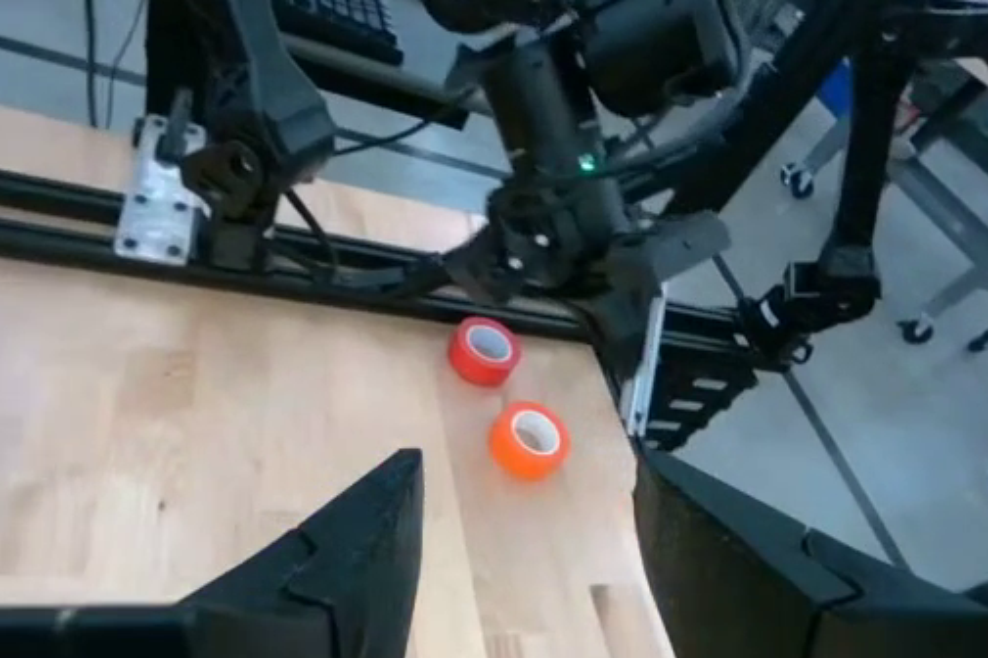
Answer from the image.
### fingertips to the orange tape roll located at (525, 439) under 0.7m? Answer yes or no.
Yes.

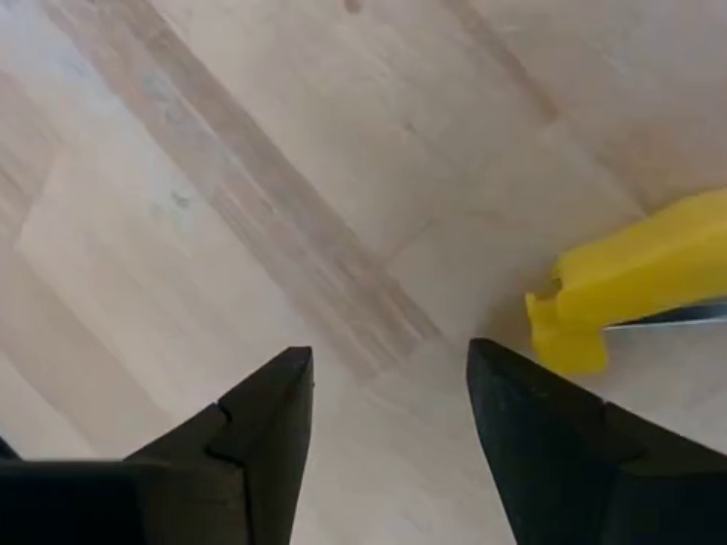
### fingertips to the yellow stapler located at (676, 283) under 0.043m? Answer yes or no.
No.

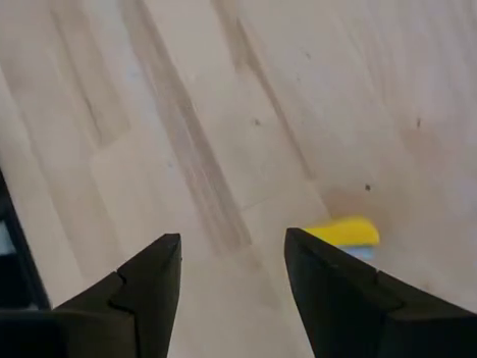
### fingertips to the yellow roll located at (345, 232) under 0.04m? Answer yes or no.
No.

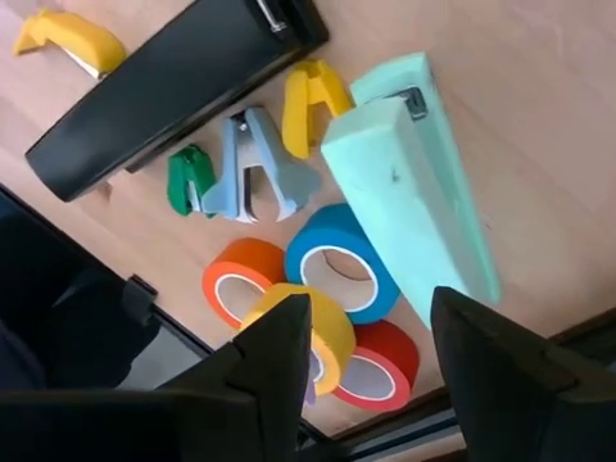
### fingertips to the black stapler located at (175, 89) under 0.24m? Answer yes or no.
Yes.

